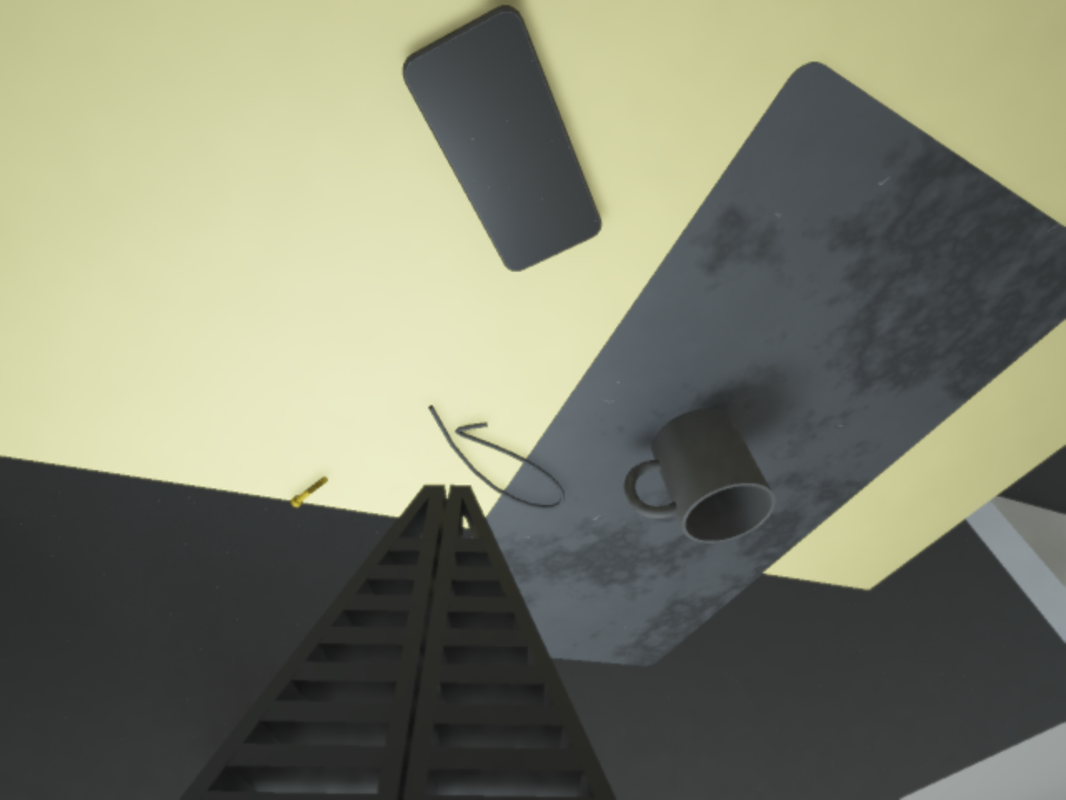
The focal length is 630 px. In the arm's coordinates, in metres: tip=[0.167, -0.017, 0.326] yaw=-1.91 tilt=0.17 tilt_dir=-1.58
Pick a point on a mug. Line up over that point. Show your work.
Mug: at (700, 470)
Spot straight below the gripper: (417, 67)
Error right in the picture ≈ 0.192 m
Error up in the picture ≈ -0.285 m
Picture right, in the arm's axes = (cos(yaw), sin(yaw)) = (cos(-1.91), sin(-1.91)) = (-0.333, -0.943)
Picture up, in the arm's axes = (-sin(yaw), cos(yaw)) = (0.943, -0.333)
Move = error right × picture right + error up × picture up = 0.192 × (-0.333, -0.943) + (-0.285) × (0.943, -0.333) = (-0.333, -0.086) m
Target = tip + move = (0.167, -0.017) + (-0.333, -0.086) = (-0.166, -0.103) m
Distance to move = √((-0.333)² + (-0.086)²) = 0.344 m
Already lined up (within 0.02 m)? 0.344 ≥ 0.02, so no
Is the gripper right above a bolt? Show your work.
Bolt: at (308, 492)
Spot straight below the gripper: (417, 67)
Error right in the picture ≈ -0.125 m
Error up in the picture ≈ -0.325 m
Picture right, in the arm's axes = (cos(yaw), sin(yaw)) = (cos(-1.91), sin(-1.91)) = (-0.333, -0.943)
Picture up, in the arm's axes = (-sin(yaw), cos(yaw)) = (0.943, -0.333)
Move = error right × picture right + error up × picture up = -0.125 × (-0.333, -0.943) + (-0.325) × (0.943, -0.333) = (-0.265, 0.226) m
Target = tip + move = (0.167, -0.017) + (-0.265, 0.226) = (-0.098, 0.209) m
Distance to move = √((-0.265)² + 0.226²) = 0.348 m
Lined up (within 0.02 m)? 0.348 ≥ 0.02, so no
